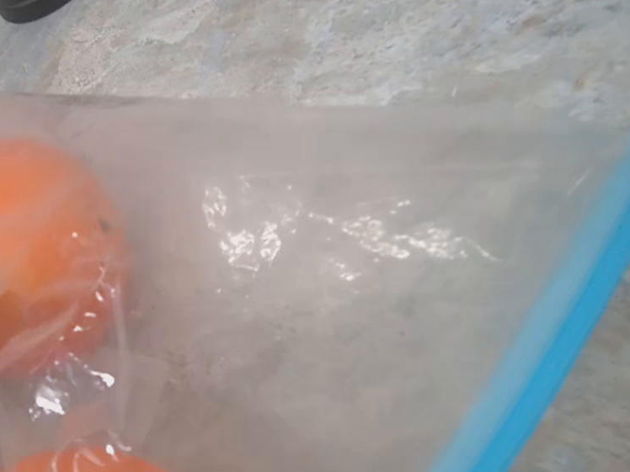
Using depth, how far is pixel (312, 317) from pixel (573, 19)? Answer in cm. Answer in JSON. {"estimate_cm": 12.5}
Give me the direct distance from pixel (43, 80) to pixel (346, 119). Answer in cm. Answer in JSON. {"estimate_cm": 20.3}
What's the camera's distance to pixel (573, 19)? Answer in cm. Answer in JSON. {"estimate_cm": 22.8}
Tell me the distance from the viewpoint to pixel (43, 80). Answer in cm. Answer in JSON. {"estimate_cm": 33.2}
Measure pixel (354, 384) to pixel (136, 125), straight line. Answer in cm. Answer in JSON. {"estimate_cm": 16.6}
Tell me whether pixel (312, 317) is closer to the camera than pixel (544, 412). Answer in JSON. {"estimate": false}
